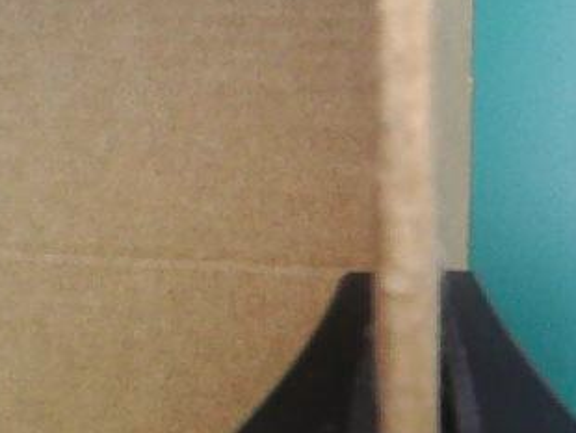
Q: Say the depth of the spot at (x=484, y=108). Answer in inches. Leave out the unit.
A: 15.4
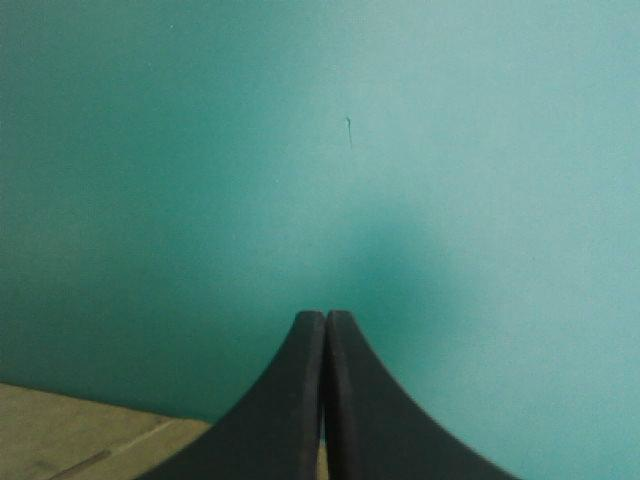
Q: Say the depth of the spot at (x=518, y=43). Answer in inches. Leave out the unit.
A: 9.4
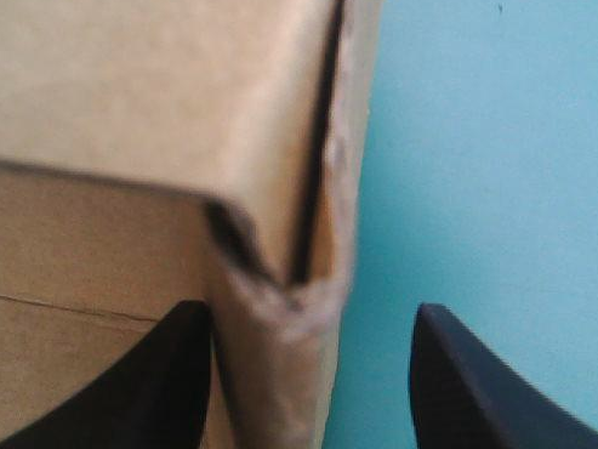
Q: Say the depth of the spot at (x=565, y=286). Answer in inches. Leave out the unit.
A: 9.0
